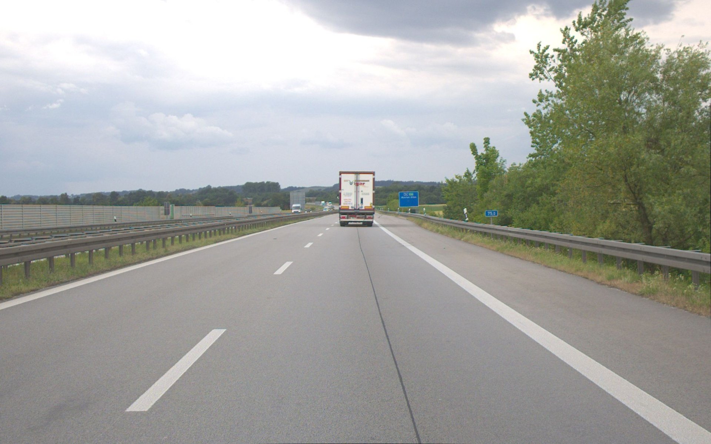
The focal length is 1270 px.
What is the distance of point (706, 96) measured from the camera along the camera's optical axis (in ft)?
121

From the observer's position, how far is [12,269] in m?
22.6

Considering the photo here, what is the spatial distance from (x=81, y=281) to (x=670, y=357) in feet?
46.3

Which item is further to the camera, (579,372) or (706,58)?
(706,58)

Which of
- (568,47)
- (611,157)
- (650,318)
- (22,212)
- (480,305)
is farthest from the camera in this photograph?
(22,212)

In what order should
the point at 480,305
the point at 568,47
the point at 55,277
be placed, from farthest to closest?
the point at 568,47 > the point at 55,277 > the point at 480,305

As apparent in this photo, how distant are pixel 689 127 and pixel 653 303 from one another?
19004 millimetres

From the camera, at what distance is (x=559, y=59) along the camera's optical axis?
49.8m

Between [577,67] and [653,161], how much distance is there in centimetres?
1071

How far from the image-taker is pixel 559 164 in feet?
162

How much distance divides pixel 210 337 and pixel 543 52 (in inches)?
1464

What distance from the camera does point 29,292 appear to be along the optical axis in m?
21.0

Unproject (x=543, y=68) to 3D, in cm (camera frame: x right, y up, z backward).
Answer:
(746, 580, -4964)

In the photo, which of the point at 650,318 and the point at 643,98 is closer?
the point at 650,318

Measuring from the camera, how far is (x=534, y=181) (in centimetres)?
6017

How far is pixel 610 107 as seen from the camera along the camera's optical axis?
1509 inches

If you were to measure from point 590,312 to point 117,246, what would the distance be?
1771 cm

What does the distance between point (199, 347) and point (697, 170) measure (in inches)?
1027

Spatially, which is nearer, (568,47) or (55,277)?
(55,277)

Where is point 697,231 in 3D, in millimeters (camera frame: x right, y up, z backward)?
(10969, -441, -40425)

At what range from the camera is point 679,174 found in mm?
37354

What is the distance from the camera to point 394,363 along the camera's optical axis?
11979 mm

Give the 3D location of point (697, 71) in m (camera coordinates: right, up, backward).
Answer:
(10.21, 4.30, -37.58)
